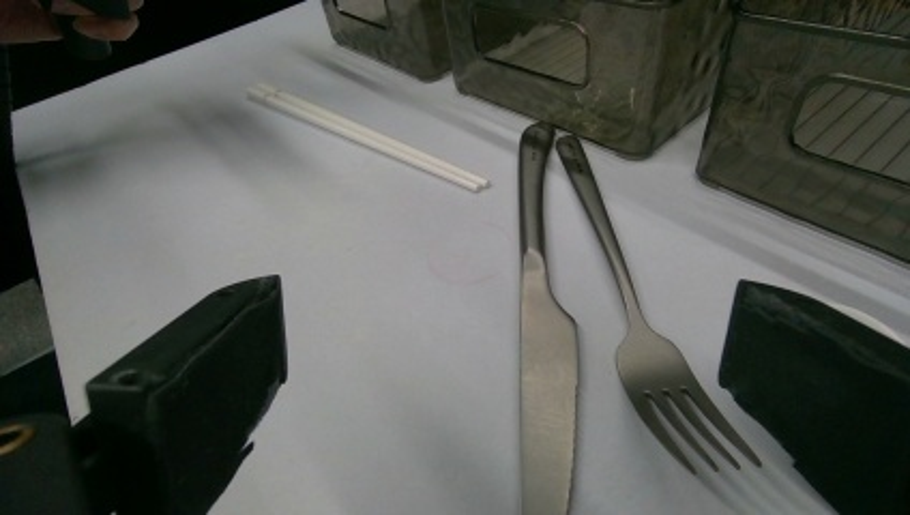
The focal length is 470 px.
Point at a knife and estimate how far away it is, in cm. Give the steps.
Position in the image: (548, 325)
Edges: (522, 318), (569, 318)
Size in pixels = 569 − 522 = 47 px
Real size ≈ 1.8 cm
Distance = focal length × real size / size in pixels = 470 × 1.8 / 47 = 18.0 cm
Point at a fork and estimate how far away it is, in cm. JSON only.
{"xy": [662, 385], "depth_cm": 15.4}
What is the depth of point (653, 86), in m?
0.213
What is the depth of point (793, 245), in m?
0.185
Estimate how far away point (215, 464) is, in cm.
6.5
